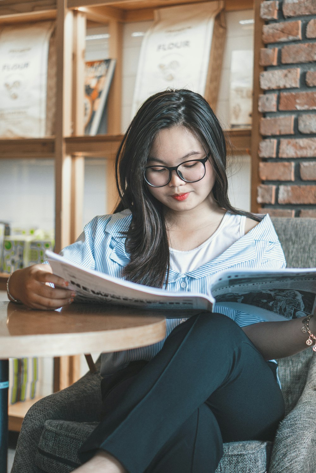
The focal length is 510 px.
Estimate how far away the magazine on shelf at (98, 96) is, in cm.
222.1
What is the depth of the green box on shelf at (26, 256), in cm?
236.7
